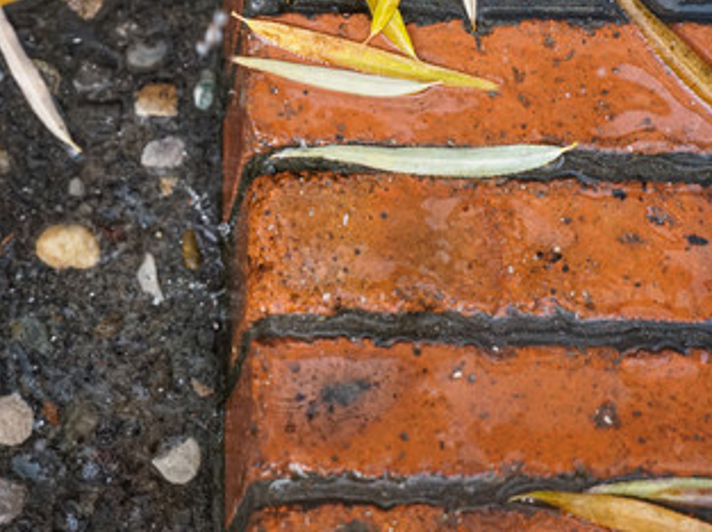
In real life, the narrow willow leaf seen at (x=433, y=158) is about 12 centimetres long.
The real-world width of the narrow willow leaf seen at (x=433, y=158) is close to 1 centimetre.
Measured end to end, the yellow leaf seen at (x=360, y=55) is approximately 11 centimetres.
